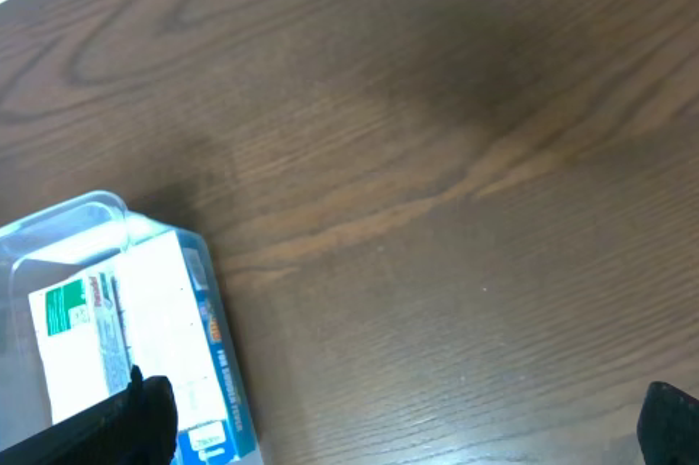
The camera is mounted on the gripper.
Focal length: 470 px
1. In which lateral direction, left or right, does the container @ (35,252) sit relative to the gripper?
left
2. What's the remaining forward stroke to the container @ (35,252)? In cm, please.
21.5
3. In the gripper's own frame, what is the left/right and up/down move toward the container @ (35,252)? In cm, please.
left: 25.6, down: 6.6
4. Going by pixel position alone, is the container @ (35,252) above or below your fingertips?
above
